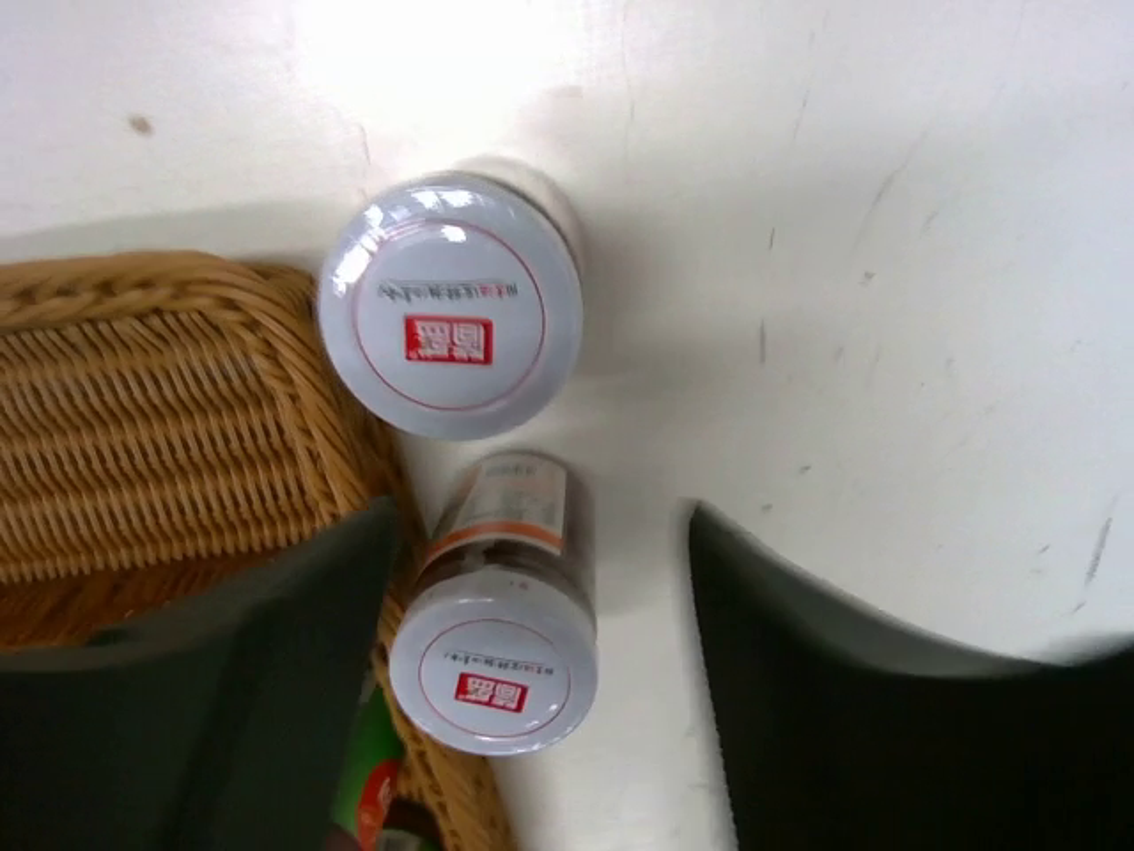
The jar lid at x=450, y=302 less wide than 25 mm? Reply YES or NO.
NO.
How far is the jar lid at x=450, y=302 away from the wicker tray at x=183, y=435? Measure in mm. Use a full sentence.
The vector from the jar lid at x=450, y=302 to the wicker tray at x=183, y=435 has a length of 170 mm.
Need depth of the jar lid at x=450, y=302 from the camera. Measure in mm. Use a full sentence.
The jar lid at x=450, y=302 lies at roughly 158 mm from the camera.
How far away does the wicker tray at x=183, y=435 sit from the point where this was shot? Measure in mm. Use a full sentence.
Looking through the camera, the wicker tray at x=183, y=435 is about 270 mm away.
